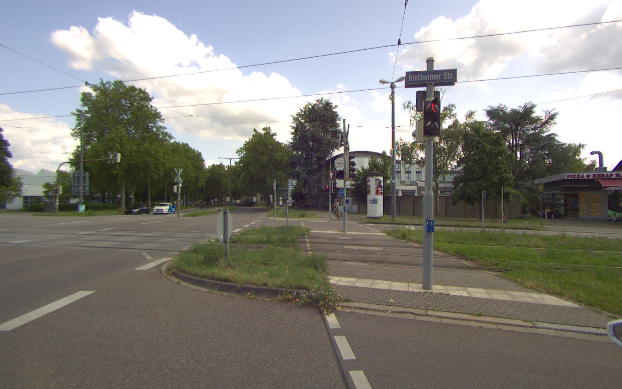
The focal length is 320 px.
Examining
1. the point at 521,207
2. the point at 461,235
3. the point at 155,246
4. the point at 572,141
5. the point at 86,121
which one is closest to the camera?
the point at 155,246

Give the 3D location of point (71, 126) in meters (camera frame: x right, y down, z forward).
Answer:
(-33.82, -9.45, 44.55)

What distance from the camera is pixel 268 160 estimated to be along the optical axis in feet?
171

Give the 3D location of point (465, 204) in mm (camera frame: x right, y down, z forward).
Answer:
(16026, 767, 33731)

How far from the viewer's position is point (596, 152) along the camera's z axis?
2824 centimetres

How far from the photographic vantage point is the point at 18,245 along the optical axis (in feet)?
31.7

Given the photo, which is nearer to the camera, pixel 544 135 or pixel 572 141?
pixel 544 135

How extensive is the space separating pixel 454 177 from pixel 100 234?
2660cm

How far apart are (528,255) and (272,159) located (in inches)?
1617

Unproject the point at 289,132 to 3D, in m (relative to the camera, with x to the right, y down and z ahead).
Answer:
(-4.00, -10.13, 52.34)

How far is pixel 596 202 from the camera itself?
2747 centimetres

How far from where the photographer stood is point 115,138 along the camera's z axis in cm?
4110

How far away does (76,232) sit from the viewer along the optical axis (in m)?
13.9

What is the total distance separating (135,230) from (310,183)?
37.9m

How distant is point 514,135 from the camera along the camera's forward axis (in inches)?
2008

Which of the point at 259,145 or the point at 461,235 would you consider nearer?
the point at 461,235

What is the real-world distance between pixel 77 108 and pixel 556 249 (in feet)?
176

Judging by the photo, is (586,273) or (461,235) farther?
(461,235)

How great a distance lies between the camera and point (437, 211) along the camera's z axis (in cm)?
3344

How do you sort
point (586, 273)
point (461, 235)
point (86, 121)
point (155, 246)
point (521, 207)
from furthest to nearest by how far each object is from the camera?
point (86, 121) > point (521, 207) > point (461, 235) > point (155, 246) > point (586, 273)

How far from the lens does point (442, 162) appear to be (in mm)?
29835

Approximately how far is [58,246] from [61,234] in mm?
3923

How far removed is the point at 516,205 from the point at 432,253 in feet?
89.3
